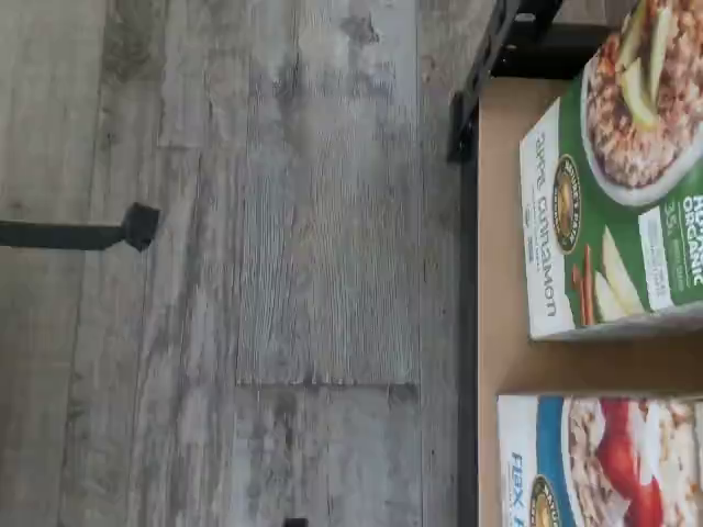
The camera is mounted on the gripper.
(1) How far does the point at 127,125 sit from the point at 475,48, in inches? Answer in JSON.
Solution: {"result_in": 11.0}
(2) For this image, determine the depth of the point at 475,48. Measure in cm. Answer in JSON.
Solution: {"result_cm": 53.7}
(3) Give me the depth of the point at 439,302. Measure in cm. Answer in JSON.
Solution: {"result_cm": 49.2}
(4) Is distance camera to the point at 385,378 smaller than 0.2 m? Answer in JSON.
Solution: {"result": false}
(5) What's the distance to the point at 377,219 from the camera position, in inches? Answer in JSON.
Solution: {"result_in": 19.8}
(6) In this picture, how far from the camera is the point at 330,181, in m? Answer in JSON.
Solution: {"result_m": 0.507}
